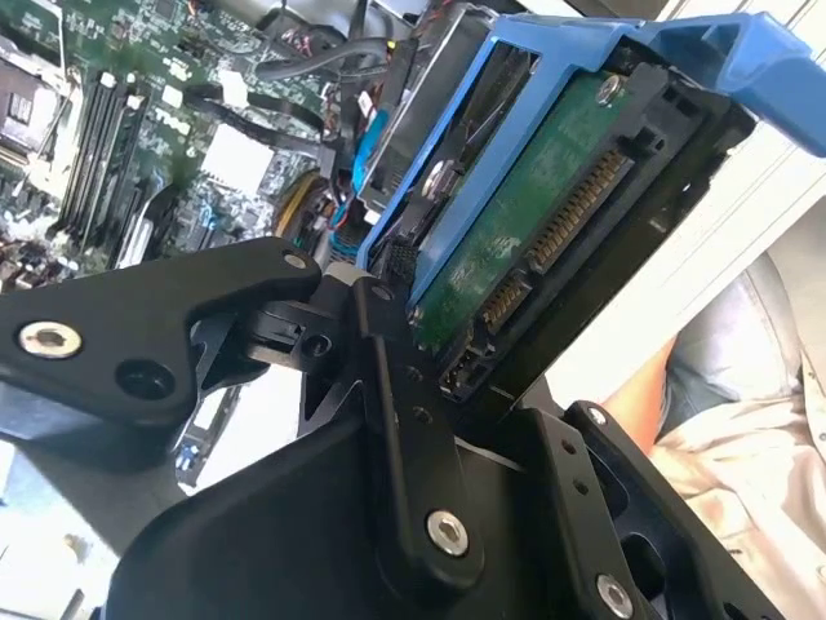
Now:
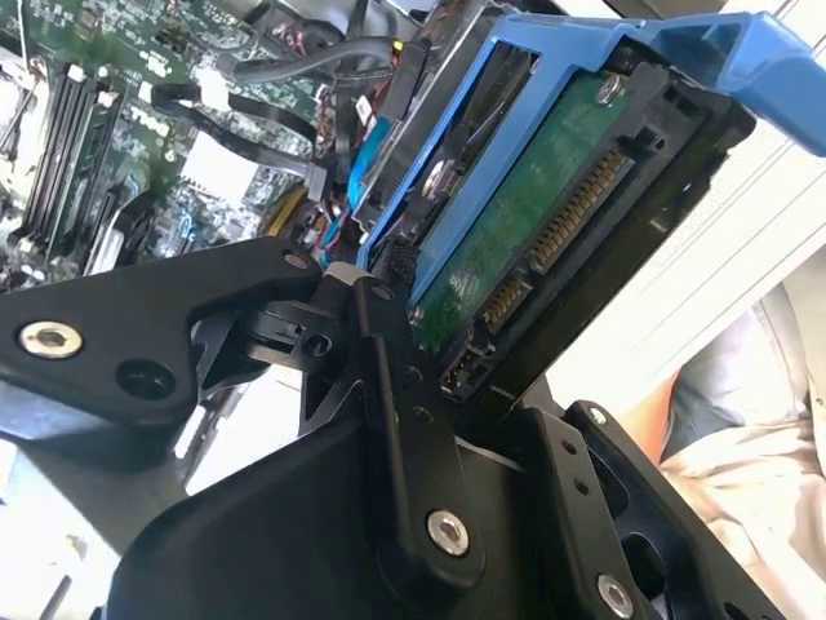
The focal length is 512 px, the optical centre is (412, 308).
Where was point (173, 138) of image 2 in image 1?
[194, 136]
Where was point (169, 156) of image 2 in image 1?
[190, 153]
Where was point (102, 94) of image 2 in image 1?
[131, 98]
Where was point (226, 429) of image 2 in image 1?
[249, 394]
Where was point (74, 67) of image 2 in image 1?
[105, 75]
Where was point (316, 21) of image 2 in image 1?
[321, 25]
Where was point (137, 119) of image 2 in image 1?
[161, 120]
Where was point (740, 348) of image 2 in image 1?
[733, 326]
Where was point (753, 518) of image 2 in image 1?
[747, 487]
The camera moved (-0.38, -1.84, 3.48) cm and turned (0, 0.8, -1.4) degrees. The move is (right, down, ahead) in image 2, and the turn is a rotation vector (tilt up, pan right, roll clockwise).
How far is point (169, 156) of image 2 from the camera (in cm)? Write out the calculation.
Same point in image 1: (190, 153)
Lens distortion: small
Without the rotation = (190, 153) rotated by (0, -0.8, 1.4) degrees = (185, 147)
Shift in x = 185 - 169 = 16 px
Pixels from centre = 185 - 412 = -227 px
Depth = (focal length * move right - pixels from centre * move ahead) / shift = (512 * (-0.38) - (-227) * 3.48) / 16 = (-194.56 - (-789.96)) / 16 = 595.4 / 16 = 37.2 cm
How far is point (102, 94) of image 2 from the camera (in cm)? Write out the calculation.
Same point in image 1: (131, 98)
Lens distortion: small
Without the rotation = (131, 98) rotated by (0, -0.8, 1.4) degrees = (127, 89)
Shift in x = 127 - 102 = 25 px
Pixels from centre = 127 - 412 = -285 px
Depth = (focal length * move right - pixels from centre * move ahead) / shift = (512 * (-0.38) - (-285) * 3.48) / 25 = (-194.56 - (-991.8)) / 25 = 797.24 / 25 = 31.9 cm
